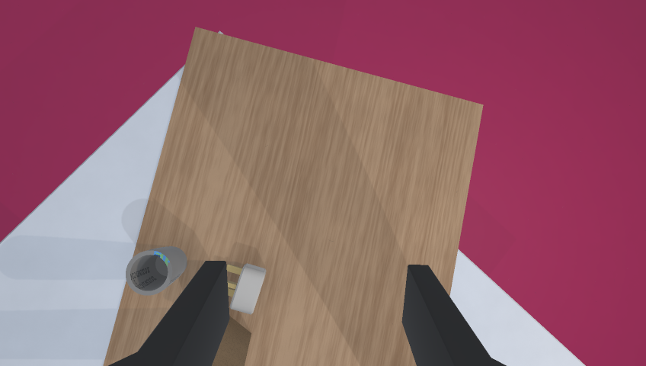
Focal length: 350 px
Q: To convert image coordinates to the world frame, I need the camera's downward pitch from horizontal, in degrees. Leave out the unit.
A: 81
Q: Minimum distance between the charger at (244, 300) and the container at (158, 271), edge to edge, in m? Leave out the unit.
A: 0.037
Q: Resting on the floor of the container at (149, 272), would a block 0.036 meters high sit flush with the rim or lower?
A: yep
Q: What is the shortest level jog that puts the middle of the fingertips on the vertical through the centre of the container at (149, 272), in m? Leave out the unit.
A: 0.121
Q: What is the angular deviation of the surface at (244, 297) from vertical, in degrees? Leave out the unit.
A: 90
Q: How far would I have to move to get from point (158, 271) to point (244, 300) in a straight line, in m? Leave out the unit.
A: 0.093
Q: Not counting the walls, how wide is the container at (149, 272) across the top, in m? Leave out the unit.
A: 0.030
